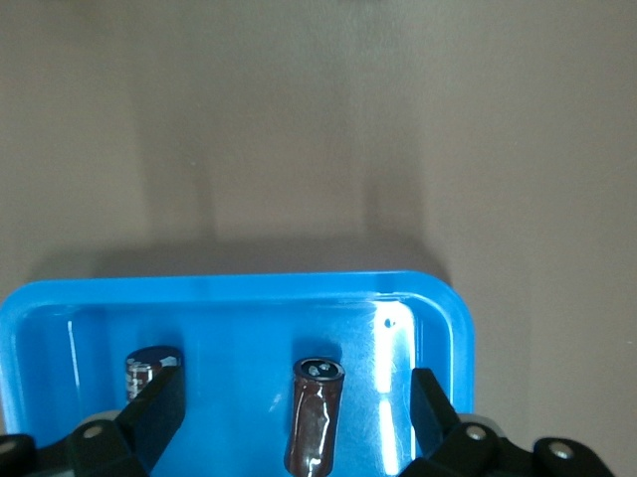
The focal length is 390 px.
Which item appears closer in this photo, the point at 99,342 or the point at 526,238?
the point at 526,238

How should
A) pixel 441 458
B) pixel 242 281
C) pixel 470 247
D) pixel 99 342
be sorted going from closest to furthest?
pixel 441 458 < pixel 242 281 < pixel 470 247 < pixel 99 342

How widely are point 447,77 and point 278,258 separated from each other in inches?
5.43

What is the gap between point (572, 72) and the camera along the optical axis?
203 mm

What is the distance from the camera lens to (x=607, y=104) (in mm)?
205

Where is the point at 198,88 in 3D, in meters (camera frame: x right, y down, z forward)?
(-0.069, -0.087, 0.217)

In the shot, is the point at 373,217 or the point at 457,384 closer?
the point at 457,384

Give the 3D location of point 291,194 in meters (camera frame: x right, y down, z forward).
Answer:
(-0.017, -0.028, 0.221)

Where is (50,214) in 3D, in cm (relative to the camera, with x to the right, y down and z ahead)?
(-16.5, -1.7, 23.2)

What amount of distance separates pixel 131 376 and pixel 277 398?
8.5 cm

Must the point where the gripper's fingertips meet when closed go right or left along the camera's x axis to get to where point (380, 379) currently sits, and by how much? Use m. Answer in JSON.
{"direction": "right", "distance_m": 0.046}

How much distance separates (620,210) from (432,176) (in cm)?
10.5

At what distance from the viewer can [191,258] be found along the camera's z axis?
23.0 cm

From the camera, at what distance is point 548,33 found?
0.202 metres

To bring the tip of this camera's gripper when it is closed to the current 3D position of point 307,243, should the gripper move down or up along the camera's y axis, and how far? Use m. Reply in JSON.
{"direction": "up", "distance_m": 0.062}

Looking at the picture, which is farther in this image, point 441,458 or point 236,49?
point 236,49

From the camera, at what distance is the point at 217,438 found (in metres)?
0.243

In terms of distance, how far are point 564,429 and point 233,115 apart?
270mm

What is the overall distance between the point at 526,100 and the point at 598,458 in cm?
17.7

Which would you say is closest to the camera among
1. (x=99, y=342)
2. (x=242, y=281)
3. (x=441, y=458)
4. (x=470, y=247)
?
(x=441, y=458)

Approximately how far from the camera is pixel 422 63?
0.207m

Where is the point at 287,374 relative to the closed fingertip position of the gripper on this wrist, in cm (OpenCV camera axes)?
(-1.1, 1.8, 7.0)

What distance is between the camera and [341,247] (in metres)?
0.224

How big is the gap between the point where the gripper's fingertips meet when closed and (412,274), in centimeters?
7.7

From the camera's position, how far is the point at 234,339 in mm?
233

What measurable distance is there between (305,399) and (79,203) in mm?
176

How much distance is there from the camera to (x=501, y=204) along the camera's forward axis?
0.705ft
